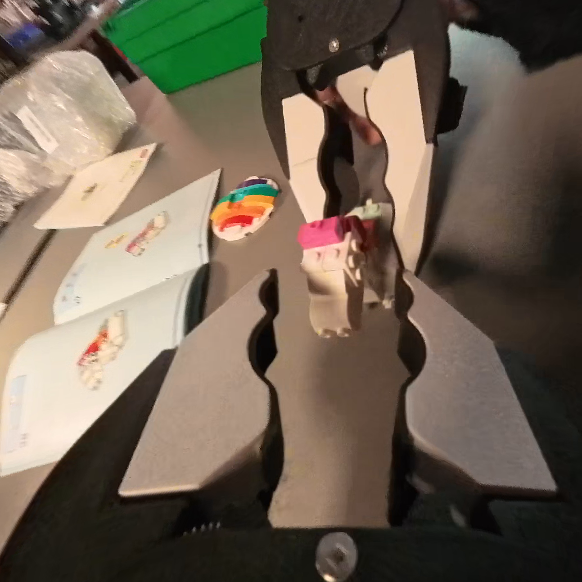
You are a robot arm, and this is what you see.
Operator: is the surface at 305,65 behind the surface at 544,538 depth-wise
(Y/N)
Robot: Y
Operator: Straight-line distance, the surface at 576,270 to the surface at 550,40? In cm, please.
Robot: 17.1 cm
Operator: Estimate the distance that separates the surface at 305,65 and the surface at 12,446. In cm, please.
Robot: 32.2 cm
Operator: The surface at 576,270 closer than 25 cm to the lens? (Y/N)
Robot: Y
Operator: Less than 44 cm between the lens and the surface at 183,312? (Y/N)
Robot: Y
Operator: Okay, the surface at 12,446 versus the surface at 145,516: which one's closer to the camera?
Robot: The surface at 145,516
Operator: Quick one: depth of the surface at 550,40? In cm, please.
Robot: 21.8 cm
